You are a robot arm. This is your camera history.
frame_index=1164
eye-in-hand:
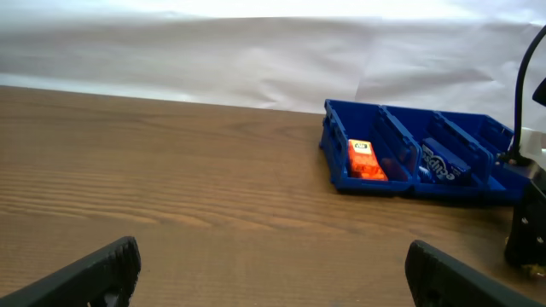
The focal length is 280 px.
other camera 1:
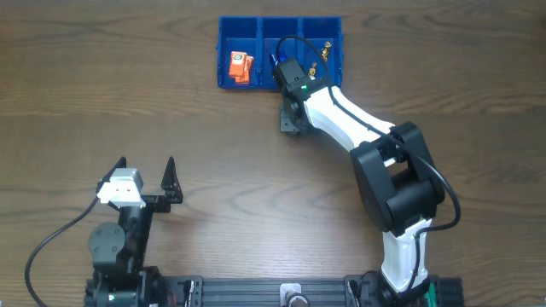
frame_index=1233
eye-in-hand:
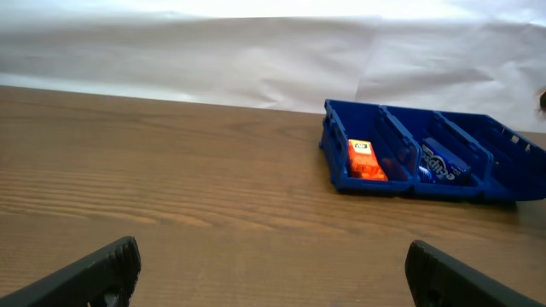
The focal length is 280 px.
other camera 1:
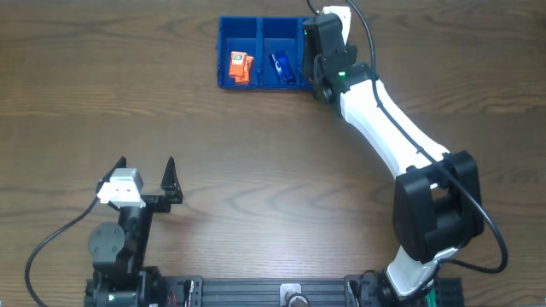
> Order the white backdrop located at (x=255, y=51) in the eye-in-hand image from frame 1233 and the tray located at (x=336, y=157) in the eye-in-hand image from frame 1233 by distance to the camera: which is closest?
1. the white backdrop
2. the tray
2
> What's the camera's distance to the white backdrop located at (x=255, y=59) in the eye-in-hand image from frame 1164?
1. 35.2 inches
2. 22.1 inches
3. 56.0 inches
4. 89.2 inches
2
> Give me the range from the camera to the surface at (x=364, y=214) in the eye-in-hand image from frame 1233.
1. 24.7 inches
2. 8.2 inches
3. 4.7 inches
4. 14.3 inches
4
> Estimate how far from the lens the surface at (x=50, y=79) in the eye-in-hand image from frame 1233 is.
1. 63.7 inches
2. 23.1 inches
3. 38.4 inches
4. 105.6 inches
2
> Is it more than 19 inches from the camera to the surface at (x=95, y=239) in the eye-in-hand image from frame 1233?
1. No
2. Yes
1
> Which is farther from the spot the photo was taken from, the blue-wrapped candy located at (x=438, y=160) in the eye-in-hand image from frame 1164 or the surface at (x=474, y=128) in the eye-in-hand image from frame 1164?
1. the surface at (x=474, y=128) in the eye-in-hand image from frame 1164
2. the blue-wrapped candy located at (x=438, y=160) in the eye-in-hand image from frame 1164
1
